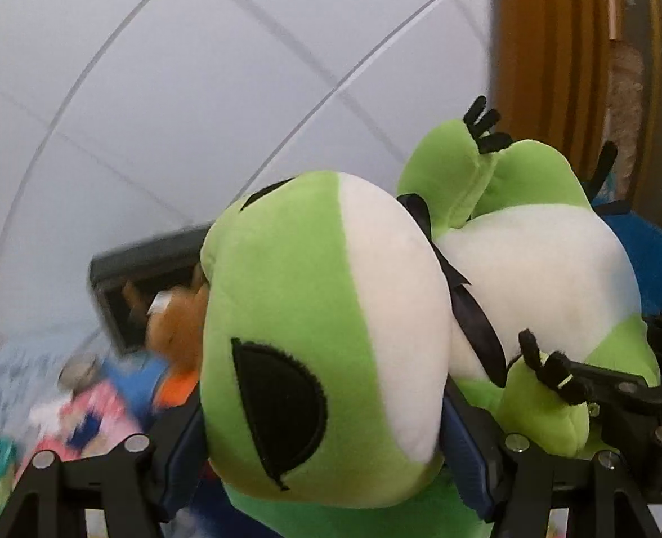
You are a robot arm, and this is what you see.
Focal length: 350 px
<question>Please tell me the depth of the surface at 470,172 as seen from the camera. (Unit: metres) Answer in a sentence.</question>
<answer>The estimated depth of the surface at 470,172 from the camera is 0.132 metres.</answer>
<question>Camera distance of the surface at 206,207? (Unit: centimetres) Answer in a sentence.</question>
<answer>The z-distance from the camera to the surface at 206,207 is 68.2 centimetres.</answer>
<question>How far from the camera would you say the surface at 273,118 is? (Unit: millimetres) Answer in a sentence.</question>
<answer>The distance between the lens and the surface at 273,118 is 649 millimetres.</answer>
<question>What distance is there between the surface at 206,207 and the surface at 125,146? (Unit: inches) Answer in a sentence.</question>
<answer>Measured point to point, the surface at 206,207 and the surface at 125,146 are 8.5 inches apart.</answer>
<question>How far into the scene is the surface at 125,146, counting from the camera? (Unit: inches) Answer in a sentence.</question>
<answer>From where the picture was taken, the surface at 125,146 is about 21.9 inches away.</answer>
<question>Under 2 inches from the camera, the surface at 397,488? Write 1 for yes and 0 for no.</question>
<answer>0</answer>
